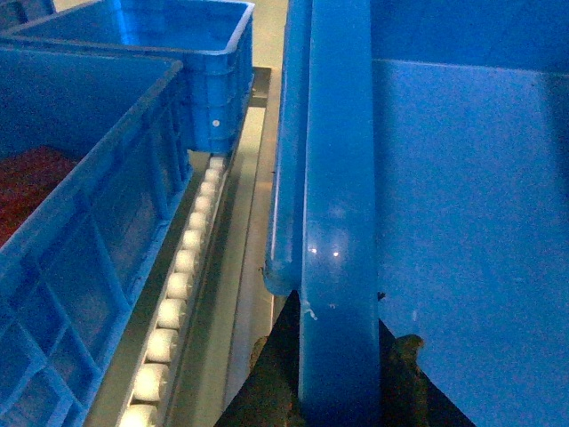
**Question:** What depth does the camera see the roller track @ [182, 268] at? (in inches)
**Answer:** 16.7 in or so.

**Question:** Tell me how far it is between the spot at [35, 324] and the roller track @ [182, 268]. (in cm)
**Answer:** The distance is about 20.6 cm.

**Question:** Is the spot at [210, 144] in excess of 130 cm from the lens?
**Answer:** No

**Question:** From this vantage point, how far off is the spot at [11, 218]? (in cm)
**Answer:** Somewhere near 42.1 cm.

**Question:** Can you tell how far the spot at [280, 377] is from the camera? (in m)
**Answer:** Around 0.063 m.

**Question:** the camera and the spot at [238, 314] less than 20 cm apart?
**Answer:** No

